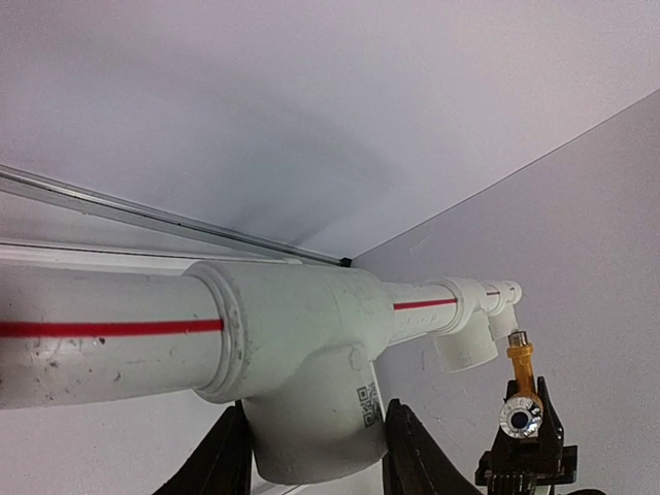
I'd like the distance from the camera to the surface at [395, 394]. [cm] Answer in JSON.
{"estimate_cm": 76}
Say the depth of the surface at [250, 242]. [cm] Answer in JSON.
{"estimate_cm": 69}
Is the surface at [522, 216] at a shallower depth than the surface at [124, 432]? Answer in JSON.
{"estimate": false}
How far would I have to move to get from the surface at [124, 432] to the surface at [111, 421] in a straight line (cm)? Answer in JSON.
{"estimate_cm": 2}
